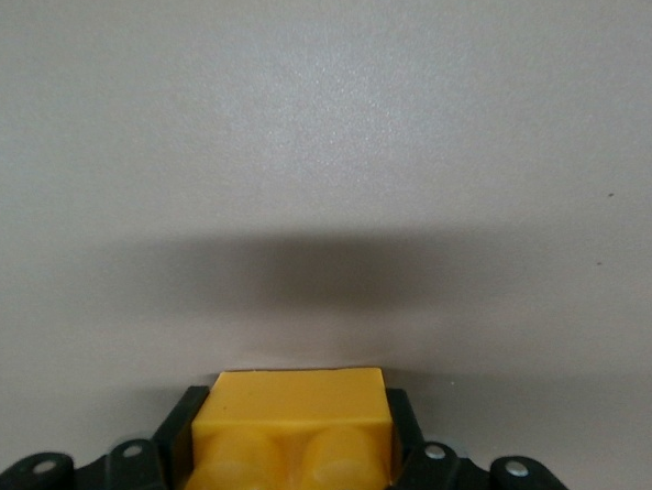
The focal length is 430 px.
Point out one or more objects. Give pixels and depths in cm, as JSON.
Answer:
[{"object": "yellow block", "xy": [293, 441], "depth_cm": 12.8}]

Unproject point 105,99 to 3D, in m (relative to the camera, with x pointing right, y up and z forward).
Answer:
(-0.076, 0.050, 0.145)

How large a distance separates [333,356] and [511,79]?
0.115 meters

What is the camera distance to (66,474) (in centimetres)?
10.4

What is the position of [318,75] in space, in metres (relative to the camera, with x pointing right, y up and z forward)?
(-0.003, 0.057, 0.143)

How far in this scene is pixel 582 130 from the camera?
0.144 metres

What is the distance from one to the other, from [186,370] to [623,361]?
0.163 m

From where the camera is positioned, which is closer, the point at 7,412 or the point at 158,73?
the point at 158,73

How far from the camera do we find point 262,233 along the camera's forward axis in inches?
5.97

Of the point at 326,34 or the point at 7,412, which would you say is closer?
the point at 326,34

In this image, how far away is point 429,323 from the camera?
0.511 feet

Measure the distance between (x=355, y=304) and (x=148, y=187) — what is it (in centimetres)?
8.5

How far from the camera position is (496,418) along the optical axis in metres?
0.161

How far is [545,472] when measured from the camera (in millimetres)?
102

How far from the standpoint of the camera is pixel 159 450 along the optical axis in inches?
4.60

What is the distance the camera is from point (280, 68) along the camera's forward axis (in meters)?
0.143

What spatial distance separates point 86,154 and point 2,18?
0.051 meters
